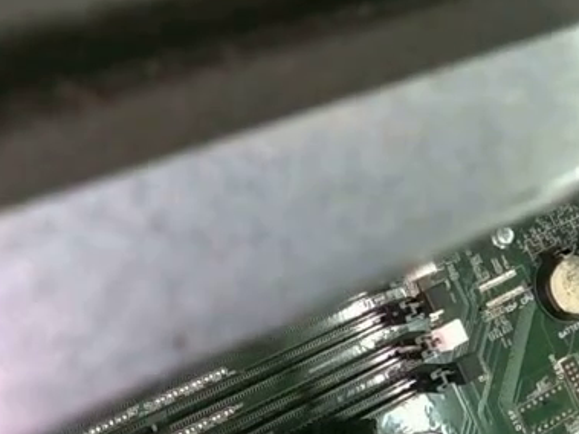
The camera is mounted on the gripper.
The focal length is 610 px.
The range from the camera to pixel x=344, y=346 is 0.17 metres.
Seen from the camera, pixel x=258, y=352 lies at a depth of 0.17 metres.
Straight-line distance, pixel x=258, y=352 to pixel x=417, y=346: 0.05 metres.
Pixel x=401, y=402 and pixel x=402, y=365 are 0.01 metres apart.
The estimated depth of pixel x=402, y=365 from the camera is 0.17 metres.
A string stretched from pixel x=509, y=362 to pixel x=433, y=333 would measure 0.04 metres.
Along the camera's viewing axis, pixel x=509, y=362 is 0.19 metres out.
In this image, the depth of pixel x=433, y=333 is roughly 0.17 metres.
